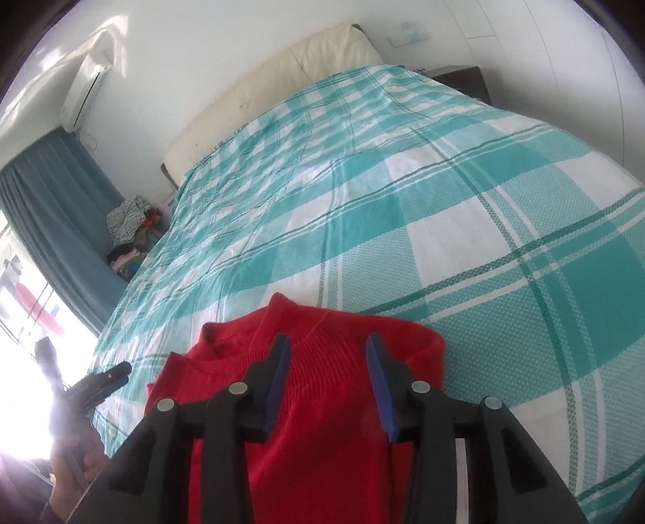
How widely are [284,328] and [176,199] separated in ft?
5.75

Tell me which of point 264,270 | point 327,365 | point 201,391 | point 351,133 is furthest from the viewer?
point 351,133

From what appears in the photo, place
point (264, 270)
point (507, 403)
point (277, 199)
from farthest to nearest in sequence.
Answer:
point (277, 199)
point (264, 270)
point (507, 403)

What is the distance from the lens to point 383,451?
111mm

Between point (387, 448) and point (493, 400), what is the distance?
0.07 metres

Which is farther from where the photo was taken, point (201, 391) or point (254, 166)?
point (254, 166)

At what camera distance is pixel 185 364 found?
27.6 cm

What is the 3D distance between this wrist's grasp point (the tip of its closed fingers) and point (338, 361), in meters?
0.04

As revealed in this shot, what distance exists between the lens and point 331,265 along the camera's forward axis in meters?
0.25

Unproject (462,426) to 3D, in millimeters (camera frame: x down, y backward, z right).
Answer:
(50, -62, 46)

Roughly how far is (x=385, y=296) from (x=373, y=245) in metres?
0.06

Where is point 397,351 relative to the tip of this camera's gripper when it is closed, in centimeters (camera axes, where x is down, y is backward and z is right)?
(1.1, -2.0, 4.5)

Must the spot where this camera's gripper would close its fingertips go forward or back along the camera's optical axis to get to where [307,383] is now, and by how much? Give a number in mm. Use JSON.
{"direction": "forward", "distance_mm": 38}

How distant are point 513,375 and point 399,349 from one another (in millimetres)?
76

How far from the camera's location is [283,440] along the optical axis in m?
0.14

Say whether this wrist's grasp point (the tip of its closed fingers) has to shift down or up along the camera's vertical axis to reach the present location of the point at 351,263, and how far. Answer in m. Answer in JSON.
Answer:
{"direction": "up", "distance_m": 0.049}

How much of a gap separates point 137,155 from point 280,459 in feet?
8.09

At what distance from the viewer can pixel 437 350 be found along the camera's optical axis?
13.1 cm

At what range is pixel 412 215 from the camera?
22.8cm

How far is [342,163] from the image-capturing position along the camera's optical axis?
17.17 inches

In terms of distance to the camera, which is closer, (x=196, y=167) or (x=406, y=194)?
(x=406, y=194)

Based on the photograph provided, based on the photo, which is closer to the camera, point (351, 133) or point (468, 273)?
point (468, 273)

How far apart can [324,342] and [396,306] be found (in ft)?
0.20

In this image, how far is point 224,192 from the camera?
1000 millimetres

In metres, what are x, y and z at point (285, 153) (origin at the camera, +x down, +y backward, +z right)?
(-0.465, -0.852, -0.151)

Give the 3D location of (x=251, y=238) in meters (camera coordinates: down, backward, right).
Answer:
(-0.071, -0.440, -0.135)

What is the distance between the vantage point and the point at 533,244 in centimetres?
12.8
